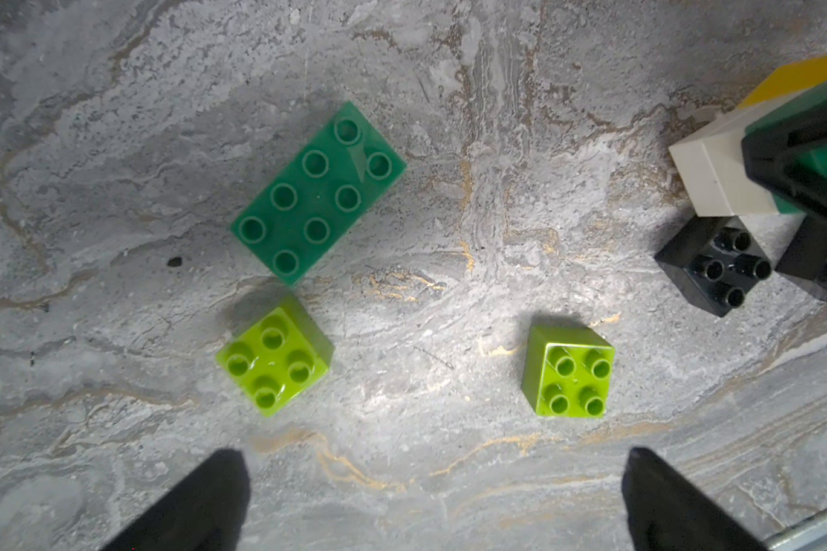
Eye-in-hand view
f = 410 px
Prompt: Planning a pinch grasp on the dark-green rectangular plastic brick at (349, 166): how wide is it? Tell me briefly.
Response: Just about 30 millimetres.

Prompt: how long the dark-green rectangular plastic brick at (349, 166) is? Tell me briefly.
Response: I'd put the dark-green rectangular plastic brick at (349, 166) at 60 millimetres.

